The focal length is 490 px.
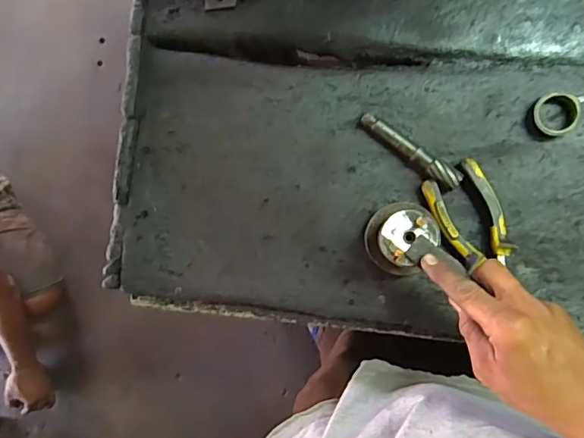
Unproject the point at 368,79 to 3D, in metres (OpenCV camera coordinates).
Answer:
(0.082, -0.148, 0.519)

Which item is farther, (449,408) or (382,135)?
(382,135)

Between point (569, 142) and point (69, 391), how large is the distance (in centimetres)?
148.4

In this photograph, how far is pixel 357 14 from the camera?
0.517m

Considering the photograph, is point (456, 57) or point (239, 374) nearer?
point (456, 57)

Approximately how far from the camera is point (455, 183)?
0.491m

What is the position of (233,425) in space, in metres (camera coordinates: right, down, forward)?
(-0.163, 0.573, 1.359)

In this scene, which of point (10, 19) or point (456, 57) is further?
point (10, 19)

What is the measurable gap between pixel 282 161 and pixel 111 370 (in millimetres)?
1198

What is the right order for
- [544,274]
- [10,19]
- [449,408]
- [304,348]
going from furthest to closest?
[10,19]
[304,348]
[544,274]
[449,408]

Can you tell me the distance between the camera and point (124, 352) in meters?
1.466

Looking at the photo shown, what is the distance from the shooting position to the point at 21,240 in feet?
4.412

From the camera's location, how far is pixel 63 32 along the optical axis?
149.3cm

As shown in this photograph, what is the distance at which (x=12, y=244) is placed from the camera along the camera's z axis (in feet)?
4.348

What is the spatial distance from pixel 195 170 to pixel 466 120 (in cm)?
29.3

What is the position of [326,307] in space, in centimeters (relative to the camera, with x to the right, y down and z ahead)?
(3.7, 9.5, 52.8)

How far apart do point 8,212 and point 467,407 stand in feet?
4.308

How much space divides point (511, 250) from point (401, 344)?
1.026ft

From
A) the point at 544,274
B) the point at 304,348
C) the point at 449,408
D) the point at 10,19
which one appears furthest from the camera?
the point at 10,19

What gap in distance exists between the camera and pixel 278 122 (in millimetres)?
526

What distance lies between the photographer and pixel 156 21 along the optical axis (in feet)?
1.767

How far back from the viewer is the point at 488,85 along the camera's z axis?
50.4 cm

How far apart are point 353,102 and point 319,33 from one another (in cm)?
8.3
